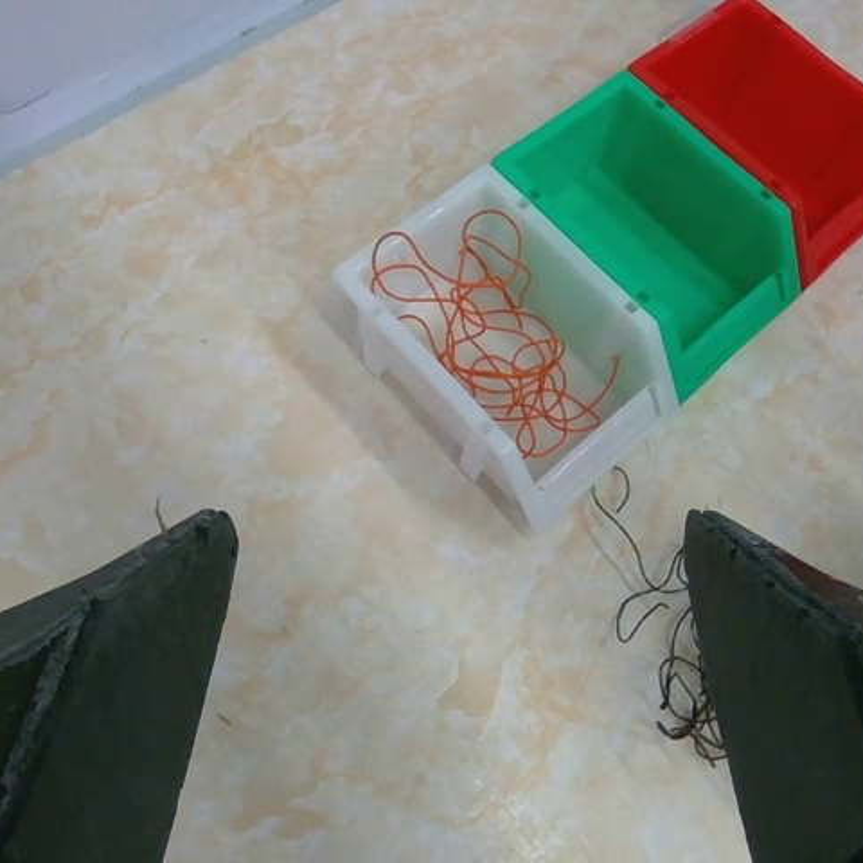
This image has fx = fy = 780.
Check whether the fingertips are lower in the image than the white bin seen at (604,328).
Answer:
yes
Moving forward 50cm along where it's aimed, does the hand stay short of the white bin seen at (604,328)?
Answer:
no
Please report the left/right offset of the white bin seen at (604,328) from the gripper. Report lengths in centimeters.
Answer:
right 8.7cm
